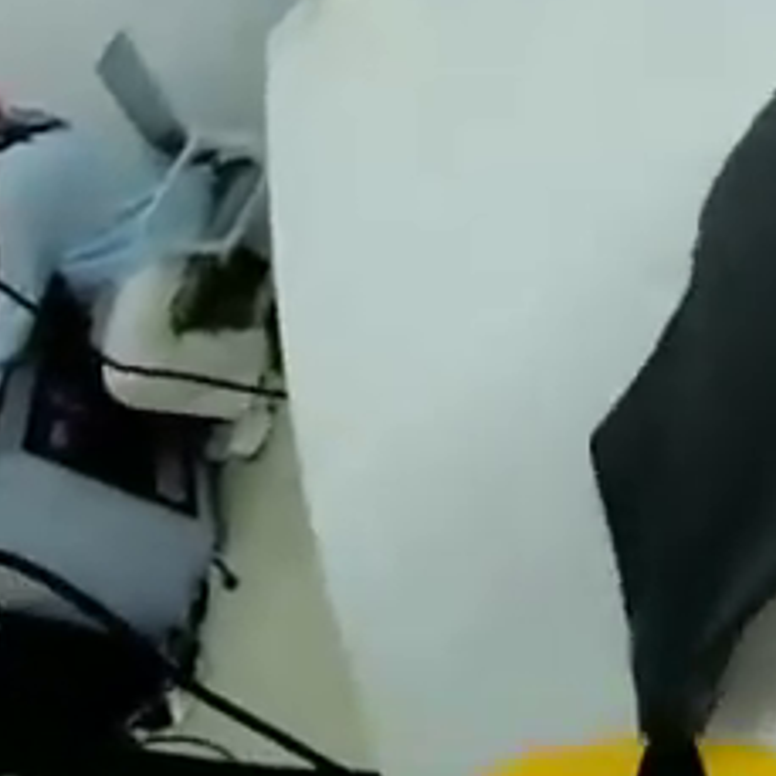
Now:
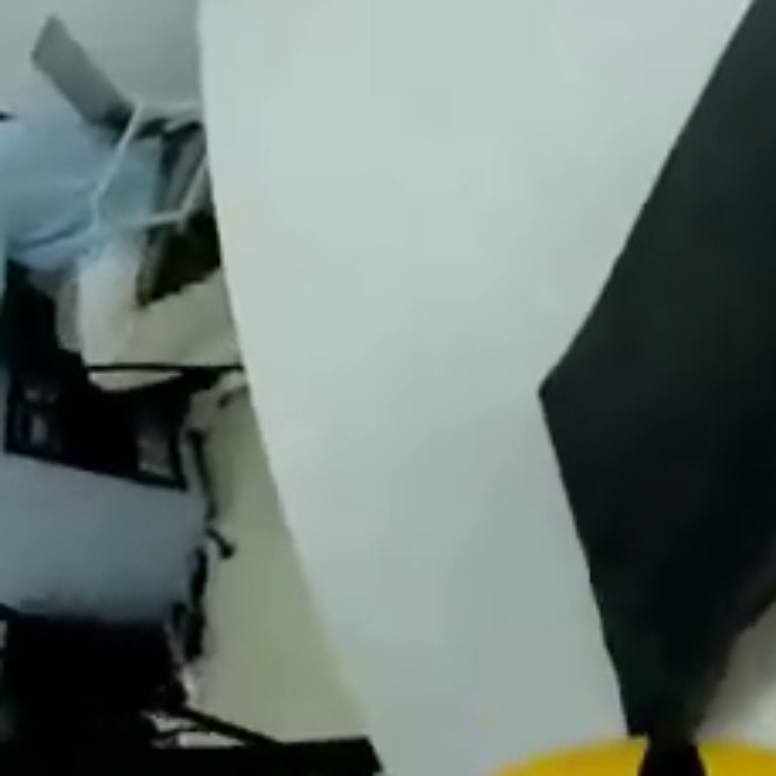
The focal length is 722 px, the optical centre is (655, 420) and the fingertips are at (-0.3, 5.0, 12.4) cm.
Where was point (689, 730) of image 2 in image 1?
[692, 731]
